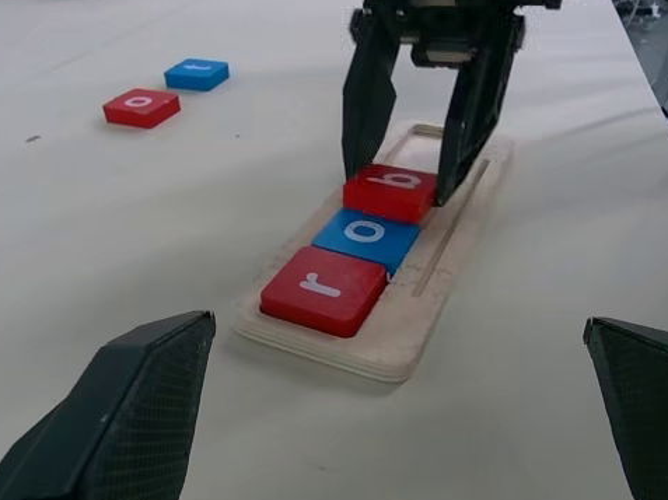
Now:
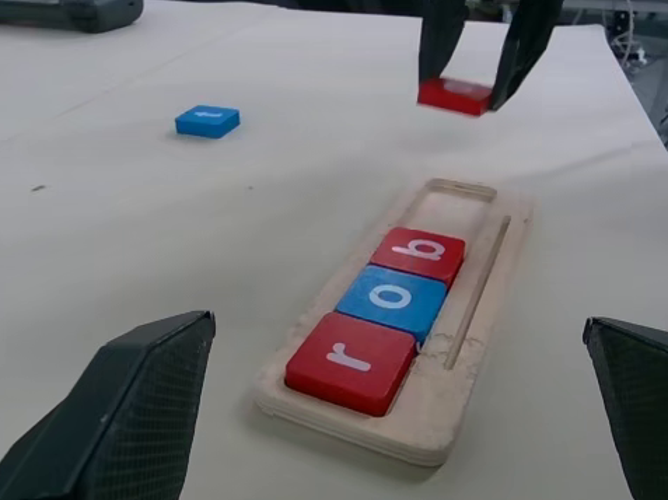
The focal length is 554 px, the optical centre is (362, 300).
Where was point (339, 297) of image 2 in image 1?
[316, 232]
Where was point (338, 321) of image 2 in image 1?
[312, 253]
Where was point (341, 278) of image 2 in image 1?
[319, 216]
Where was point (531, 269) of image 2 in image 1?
[507, 209]
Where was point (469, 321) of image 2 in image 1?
[440, 254]
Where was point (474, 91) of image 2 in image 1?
moved
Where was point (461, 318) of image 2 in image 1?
[432, 251]
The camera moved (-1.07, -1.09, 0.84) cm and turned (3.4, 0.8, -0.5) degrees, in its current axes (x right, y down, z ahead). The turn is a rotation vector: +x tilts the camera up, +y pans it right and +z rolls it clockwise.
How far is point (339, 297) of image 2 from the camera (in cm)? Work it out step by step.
Match in image 1: (316, 232)
Lens distortion: small
Corrected for the turn = (316, 232) rotated by (-3.4, -0.8, 0.5) degrees = (309, 265)
Disparity in y = 265 - 297 = -32 px
Pixels from centre = 265 - 300 = -35 px
Depth = (focal length · move down - pixels from centre · move ahead) / disparity = (554 · (-1.09) - (-35) · 0.84) / (-32) = (-603.86 - (-29.4)) / (-32) = -574.46 / (-32) = 18.0 cm
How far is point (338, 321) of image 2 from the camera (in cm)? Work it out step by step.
Match in image 1: (312, 253)
Lens distortion: small
Corrected for the turn = (312, 253) rotated by (-3.4, -0.8, 0.5) degrees = (305, 285)
Disparity in y = 285 - 321 = -36 px
Pixels from centre = 285 - 300 = -15 px
Depth = (focal length · move down - pixels from centre · move ahead) / disparity = (554 · (-1.09) - (-15) · 0.84) / (-36) = (-603.86 - (-12.6)) / (-36) = -591.26 / (-36) = 16.4 cm
